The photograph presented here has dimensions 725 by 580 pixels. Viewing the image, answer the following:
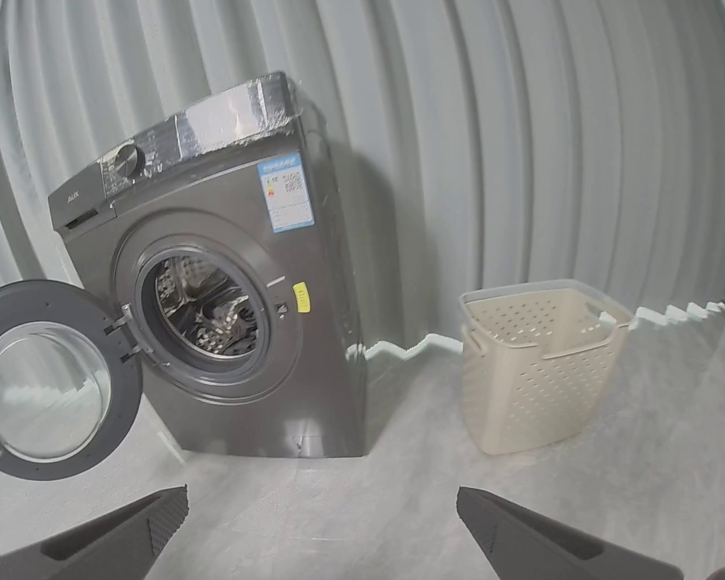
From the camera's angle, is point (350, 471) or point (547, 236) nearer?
point (350, 471)

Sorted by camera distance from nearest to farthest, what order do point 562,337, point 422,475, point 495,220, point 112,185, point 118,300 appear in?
point 112,185
point 118,300
point 422,475
point 562,337
point 495,220

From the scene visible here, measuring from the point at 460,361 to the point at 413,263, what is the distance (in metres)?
0.398

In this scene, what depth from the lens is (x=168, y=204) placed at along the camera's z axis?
1.439ft

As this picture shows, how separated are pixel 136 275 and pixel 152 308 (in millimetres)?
100

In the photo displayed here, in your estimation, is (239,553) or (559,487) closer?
(239,553)

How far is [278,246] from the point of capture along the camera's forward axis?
0.475 meters

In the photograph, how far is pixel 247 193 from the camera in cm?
43.9

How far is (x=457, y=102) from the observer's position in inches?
32.36

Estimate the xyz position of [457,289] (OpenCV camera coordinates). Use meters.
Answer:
(0.348, -0.006, 1.065)

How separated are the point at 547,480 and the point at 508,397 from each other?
27.0 cm

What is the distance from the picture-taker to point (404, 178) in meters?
0.921

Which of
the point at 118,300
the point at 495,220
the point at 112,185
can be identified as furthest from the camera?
the point at 495,220

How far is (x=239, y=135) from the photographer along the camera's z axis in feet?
1.303

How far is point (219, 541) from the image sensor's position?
1.552 feet

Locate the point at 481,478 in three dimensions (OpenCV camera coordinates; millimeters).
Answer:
(309, 443, 600)

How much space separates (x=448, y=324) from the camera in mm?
1127

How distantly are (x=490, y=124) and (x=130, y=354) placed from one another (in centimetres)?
119.8

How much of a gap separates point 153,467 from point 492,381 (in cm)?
103.5

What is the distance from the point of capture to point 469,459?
0.657 m

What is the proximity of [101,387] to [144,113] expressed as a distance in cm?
93.8

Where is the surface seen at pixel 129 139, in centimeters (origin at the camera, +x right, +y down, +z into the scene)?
(-39.6, -29.2, 39.9)

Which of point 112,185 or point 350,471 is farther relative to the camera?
point 350,471
